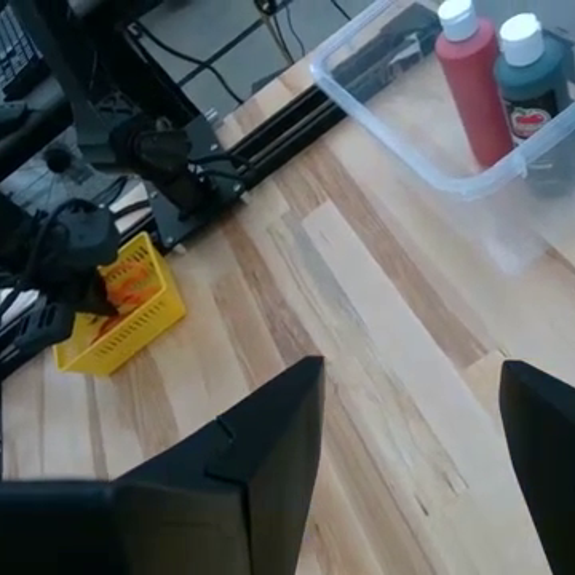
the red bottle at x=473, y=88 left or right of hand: Right.
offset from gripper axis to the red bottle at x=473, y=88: 3.1 in right / 2.4 in up.
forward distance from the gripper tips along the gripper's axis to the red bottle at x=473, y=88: 14.6 in.
